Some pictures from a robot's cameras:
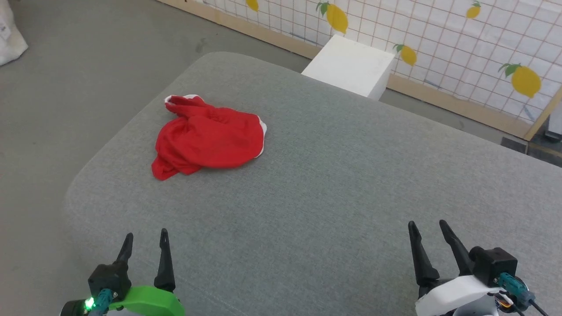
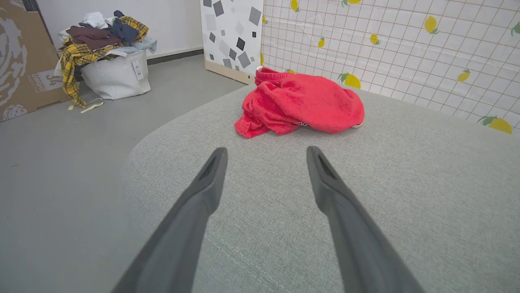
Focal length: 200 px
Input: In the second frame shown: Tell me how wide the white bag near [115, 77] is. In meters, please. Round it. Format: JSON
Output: {"answer_m": 0.21}
